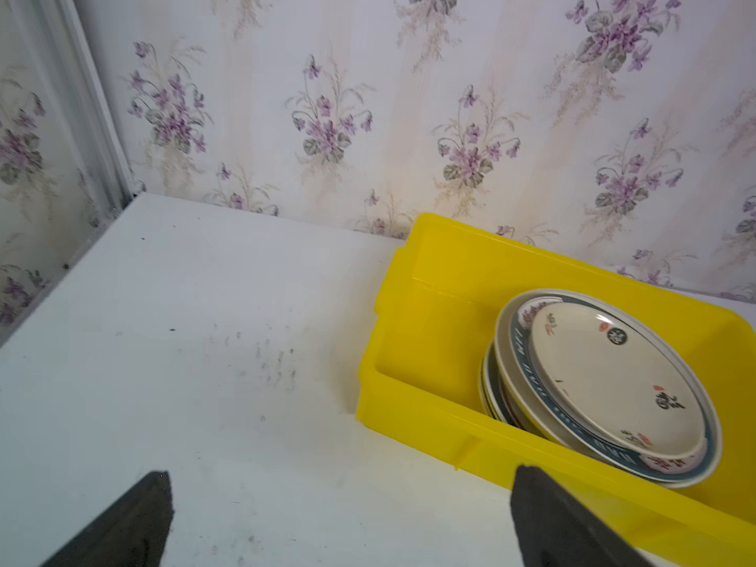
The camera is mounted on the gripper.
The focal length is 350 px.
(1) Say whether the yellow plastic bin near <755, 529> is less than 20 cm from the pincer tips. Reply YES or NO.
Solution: NO.
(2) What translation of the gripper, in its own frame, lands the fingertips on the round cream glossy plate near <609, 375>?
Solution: Right 26.8 cm / down 14.1 cm / forward 21.2 cm.
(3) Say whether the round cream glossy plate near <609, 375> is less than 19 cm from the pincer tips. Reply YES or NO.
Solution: NO.
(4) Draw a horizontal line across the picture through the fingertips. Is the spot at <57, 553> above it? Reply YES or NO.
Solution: NO.
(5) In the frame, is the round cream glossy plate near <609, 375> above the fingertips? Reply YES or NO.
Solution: YES.
